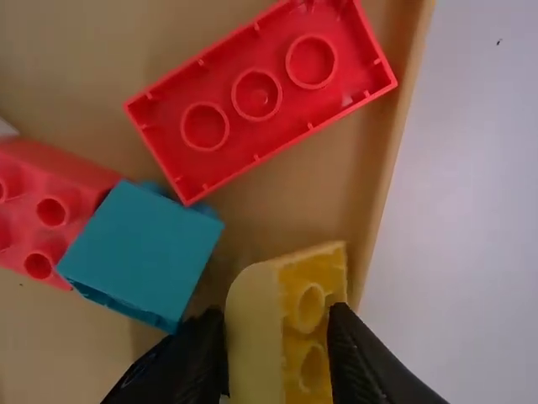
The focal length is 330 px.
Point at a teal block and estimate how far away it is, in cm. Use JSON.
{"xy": [137, 260], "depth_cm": 8.2}
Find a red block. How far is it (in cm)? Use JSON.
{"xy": [53, 189], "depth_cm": 8.5}
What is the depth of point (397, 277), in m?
0.113
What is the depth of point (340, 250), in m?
0.096
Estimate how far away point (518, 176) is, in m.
0.103
